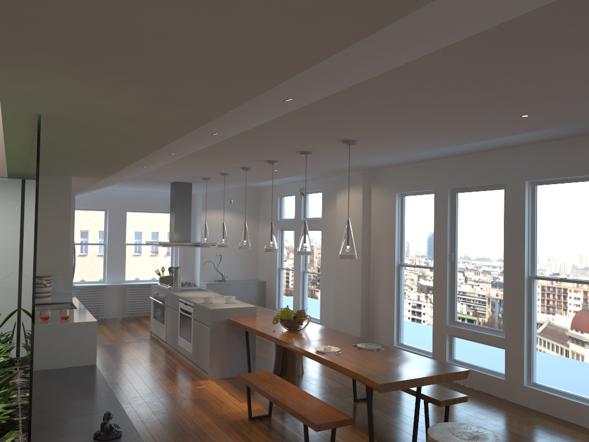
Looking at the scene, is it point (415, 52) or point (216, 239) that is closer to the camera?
point (415, 52)

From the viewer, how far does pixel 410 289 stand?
6.94m

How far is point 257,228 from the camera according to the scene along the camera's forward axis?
1108 centimetres

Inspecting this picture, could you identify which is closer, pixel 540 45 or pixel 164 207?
pixel 540 45

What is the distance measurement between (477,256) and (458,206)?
26.0 inches

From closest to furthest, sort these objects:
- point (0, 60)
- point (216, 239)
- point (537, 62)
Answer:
1. point (0, 60)
2. point (537, 62)
3. point (216, 239)

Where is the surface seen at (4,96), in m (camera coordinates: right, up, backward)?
(-1.17, 0.50, -2.06)

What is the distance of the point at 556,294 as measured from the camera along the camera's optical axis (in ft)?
16.7

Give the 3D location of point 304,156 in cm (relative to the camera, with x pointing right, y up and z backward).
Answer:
(10, 66, -522)

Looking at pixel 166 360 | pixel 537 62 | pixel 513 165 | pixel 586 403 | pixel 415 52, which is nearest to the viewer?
pixel 415 52

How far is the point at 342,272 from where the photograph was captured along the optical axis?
316 inches

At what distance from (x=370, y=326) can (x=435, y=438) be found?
420 cm

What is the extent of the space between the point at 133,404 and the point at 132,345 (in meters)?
2.77

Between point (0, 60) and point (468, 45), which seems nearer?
point (0, 60)

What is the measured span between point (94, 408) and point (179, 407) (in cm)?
128

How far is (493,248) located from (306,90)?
13.8 feet

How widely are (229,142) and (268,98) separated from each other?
2.34m

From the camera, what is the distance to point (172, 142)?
3.05 meters

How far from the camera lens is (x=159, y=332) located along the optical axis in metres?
8.04

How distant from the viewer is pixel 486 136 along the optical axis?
3.99 meters

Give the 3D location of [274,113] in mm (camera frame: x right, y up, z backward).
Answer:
(-118, 642, -3035)

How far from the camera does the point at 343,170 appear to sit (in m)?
7.73

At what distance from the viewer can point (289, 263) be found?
396 inches
